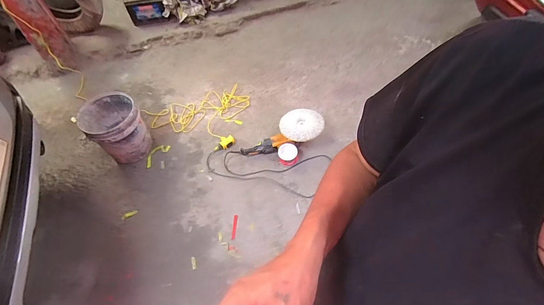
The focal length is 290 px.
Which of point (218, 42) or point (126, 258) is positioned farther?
point (218, 42)

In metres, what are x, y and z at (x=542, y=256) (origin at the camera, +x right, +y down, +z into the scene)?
(0.167, 0.064, 0.182)

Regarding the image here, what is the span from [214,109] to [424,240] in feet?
5.815

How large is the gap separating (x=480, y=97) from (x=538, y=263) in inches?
4.76

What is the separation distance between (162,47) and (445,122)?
2.327 meters

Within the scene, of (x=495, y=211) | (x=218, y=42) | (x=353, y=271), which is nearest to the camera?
(x=495, y=211)

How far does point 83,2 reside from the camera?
2.010 meters

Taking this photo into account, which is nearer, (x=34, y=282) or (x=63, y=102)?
(x=34, y=282)

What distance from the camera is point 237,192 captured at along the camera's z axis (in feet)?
5.197

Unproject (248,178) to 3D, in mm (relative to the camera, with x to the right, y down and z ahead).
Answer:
(-130, 143, 1619)

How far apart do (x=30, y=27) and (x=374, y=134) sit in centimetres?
225.9

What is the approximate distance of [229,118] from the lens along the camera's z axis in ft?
6.093

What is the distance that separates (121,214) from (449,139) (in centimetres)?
163.1

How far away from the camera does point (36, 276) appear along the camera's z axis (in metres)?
1.374

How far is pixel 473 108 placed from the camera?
231 mm

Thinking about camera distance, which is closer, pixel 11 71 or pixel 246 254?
pixel 246 254

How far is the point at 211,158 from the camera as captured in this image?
167.3 centimetres

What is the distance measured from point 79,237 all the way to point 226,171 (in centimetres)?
81.3

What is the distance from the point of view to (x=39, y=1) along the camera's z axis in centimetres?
183.9

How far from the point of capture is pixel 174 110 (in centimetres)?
190.0

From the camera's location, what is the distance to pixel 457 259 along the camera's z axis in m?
0.227

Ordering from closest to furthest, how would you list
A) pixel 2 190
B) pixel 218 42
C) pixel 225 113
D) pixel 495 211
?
pixel 495 211 → pixel 2 190 → pixel 225 113 → pixel 218 42

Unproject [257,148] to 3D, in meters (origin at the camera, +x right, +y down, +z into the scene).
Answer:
(-0.081, -0.025, 1.657)
